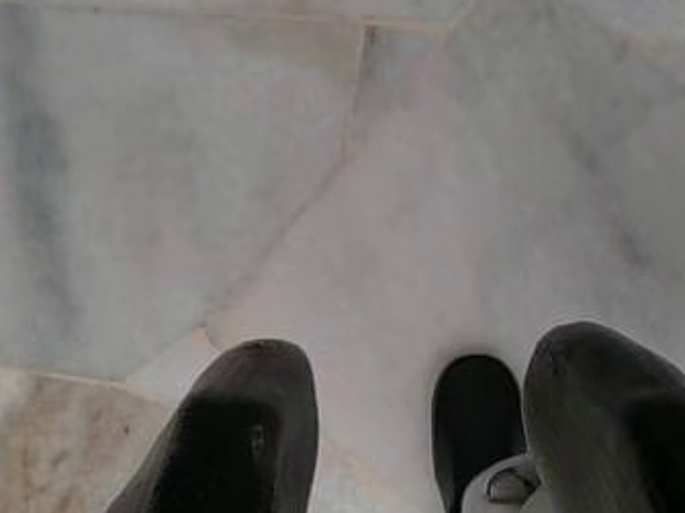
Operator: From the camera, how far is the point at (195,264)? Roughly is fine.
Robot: 697 millimeters.
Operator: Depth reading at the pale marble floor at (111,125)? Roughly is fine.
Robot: 720 millimeters.
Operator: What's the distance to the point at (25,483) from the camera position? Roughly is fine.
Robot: 705 millimeters.
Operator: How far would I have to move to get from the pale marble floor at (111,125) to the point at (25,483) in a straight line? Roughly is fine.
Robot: 315 millimeters.
